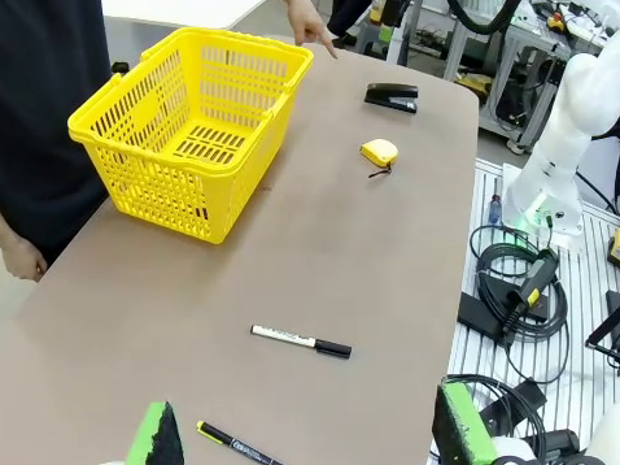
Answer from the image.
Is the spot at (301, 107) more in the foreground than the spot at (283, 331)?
No.
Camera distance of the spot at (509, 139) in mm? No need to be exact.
It's 2575 mm away.
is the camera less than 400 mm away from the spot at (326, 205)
No.
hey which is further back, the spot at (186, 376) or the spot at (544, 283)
The more distant is the spot at (544, 283).
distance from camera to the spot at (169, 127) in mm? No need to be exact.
I'd estimate 815 mm.
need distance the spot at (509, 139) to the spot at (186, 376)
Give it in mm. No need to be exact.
2524 mm or so.
